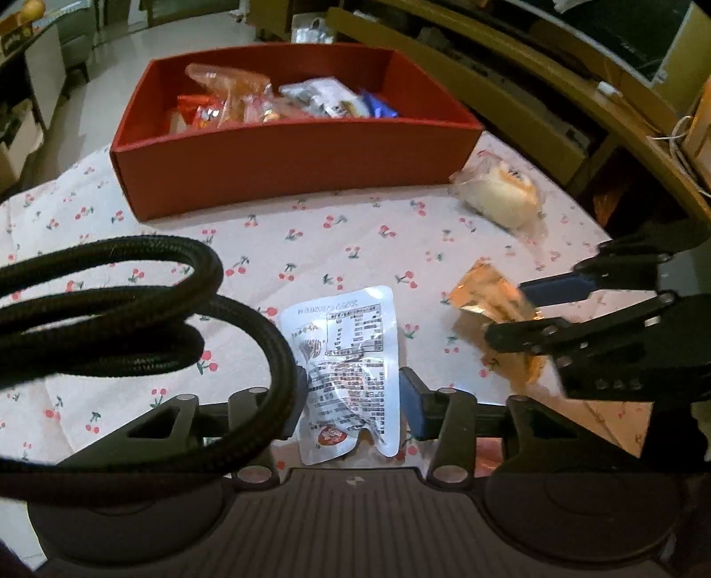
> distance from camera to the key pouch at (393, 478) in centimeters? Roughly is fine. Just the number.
Not in view
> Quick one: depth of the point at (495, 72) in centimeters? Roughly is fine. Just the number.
43
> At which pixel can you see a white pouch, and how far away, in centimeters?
(346, 364), 16 cm
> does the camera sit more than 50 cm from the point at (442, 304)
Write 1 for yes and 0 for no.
0
